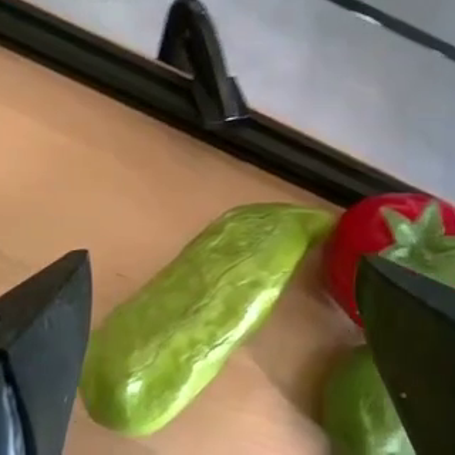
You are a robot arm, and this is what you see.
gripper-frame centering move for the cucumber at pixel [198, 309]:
Left 0.3 inches, down 2.1 inches
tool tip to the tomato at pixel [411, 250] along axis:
3.2 inches
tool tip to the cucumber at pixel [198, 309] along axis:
2.5 inches
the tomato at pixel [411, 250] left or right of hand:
Right
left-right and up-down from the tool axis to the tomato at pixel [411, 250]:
Right 3.3 inches, down 1.4 inches
